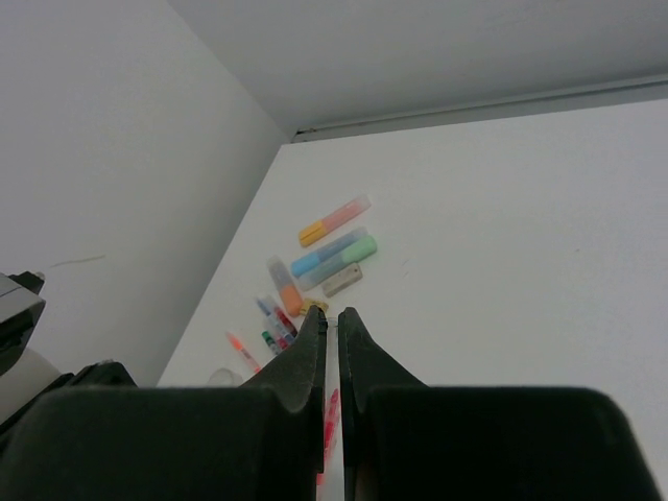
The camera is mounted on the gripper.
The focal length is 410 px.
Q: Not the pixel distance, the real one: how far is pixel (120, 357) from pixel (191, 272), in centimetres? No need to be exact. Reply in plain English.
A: 18 cm
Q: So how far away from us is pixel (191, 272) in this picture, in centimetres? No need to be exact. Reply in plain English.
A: Around 75 cm.
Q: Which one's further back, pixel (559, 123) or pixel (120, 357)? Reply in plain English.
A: It's pixel (120, 357).
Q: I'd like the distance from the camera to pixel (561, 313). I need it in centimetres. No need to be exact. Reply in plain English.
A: I'd estimate 37 cm.
